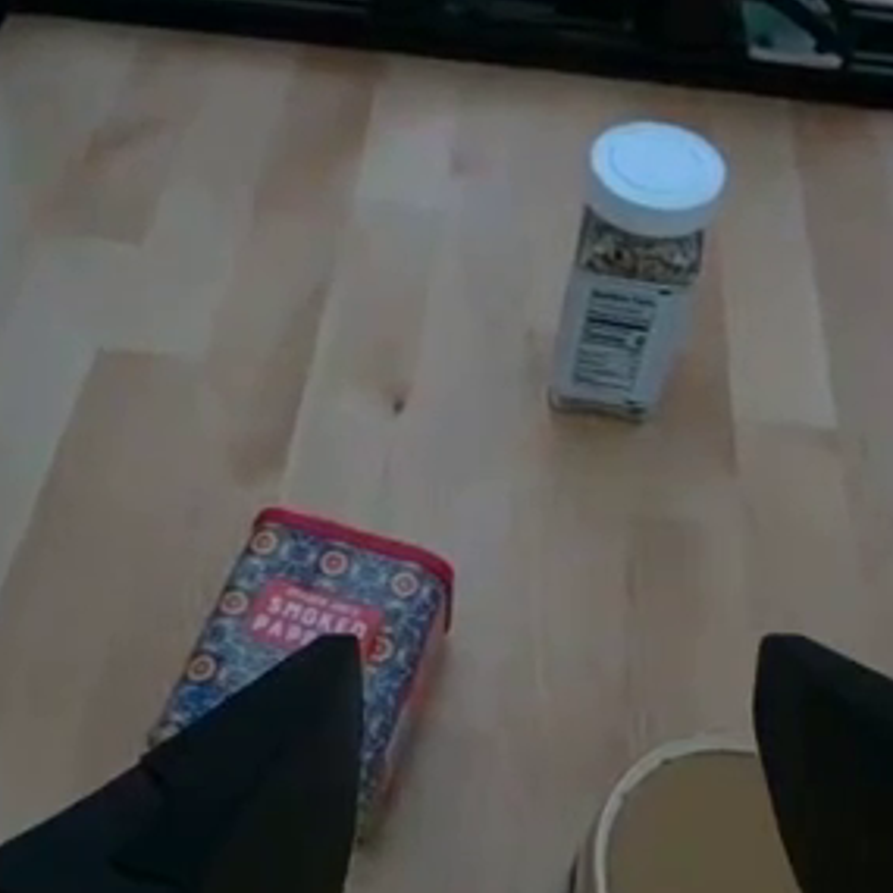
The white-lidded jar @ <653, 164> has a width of 0.041 m.
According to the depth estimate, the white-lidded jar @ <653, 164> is 0.330 m from the camera.
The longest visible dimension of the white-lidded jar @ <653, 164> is 0.107 m.
